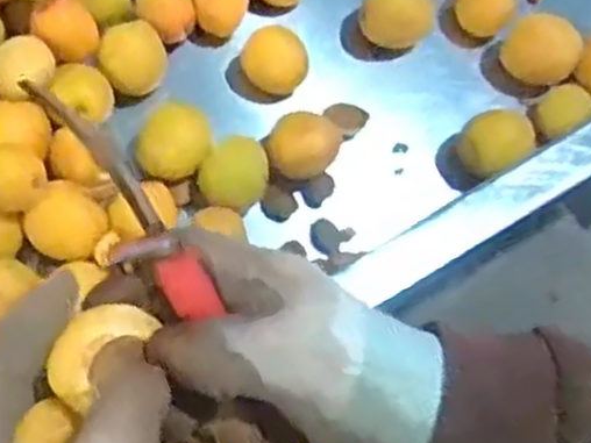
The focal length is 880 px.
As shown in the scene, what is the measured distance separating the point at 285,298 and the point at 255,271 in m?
0.016

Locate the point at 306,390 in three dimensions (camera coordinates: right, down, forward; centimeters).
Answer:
(0.3, 5.7, 30.5)

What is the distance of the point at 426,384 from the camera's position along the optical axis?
31.7 cm

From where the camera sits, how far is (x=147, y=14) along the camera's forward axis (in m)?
0.510

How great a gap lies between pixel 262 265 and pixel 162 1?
9.44 inches

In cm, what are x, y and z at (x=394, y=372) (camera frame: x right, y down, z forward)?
(3.4, 5.2, 31.2)

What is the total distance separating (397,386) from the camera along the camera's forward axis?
12.25 inches

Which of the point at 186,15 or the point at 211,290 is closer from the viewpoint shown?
the point at 211,290

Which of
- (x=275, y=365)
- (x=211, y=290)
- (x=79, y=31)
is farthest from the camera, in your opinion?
(x=79, y=31)

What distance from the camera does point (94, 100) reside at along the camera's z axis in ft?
1.563

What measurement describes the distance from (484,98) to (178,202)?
20.2 centimetres

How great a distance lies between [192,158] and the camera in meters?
0.471

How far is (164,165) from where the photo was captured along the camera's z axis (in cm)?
46.9

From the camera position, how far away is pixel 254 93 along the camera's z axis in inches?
20.64

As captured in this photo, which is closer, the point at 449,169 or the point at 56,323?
the point at 56,323

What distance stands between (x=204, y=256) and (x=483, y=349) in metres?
0.112

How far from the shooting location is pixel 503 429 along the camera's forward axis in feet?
1.104

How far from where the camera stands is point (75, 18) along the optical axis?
0.477m

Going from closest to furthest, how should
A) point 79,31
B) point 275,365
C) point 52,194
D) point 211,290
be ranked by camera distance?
point 275,365 < point 211,290 < point 52,194 < point 79,31

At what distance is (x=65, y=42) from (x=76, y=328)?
22.3 cm

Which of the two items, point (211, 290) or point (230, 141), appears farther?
point (230, 141)

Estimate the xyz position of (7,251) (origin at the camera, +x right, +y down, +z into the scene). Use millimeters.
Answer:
(-151, 16, 452)
